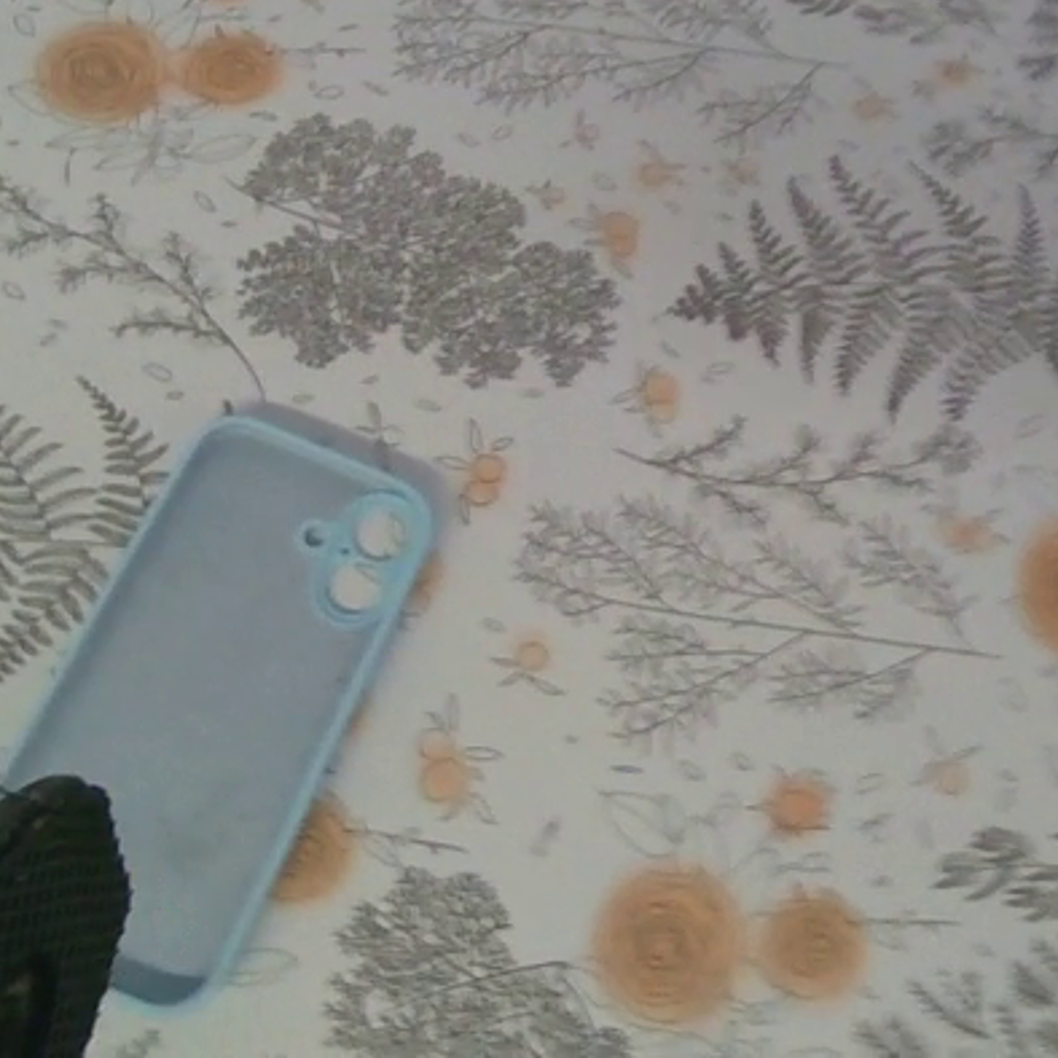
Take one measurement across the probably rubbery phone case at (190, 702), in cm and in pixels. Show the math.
Real size ≈ 7.7 cm
Opposite edges: (75, 648), (325, 766)
Size in the image = √((325 - 75)² + (766 - 648)²) = 276 px
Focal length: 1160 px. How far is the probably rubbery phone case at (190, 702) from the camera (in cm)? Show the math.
Distance = focal length × real size / size in the image = 1160 × 7.7 / 276 = 32.4 cm
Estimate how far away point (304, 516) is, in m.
0.34
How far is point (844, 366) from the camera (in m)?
0.39
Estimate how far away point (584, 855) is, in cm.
32.2
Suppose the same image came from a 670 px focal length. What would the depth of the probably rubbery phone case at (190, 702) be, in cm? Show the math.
Distance = focal length × real size / size in the image = 670 × 7.7 / 276 = 18.7 cm
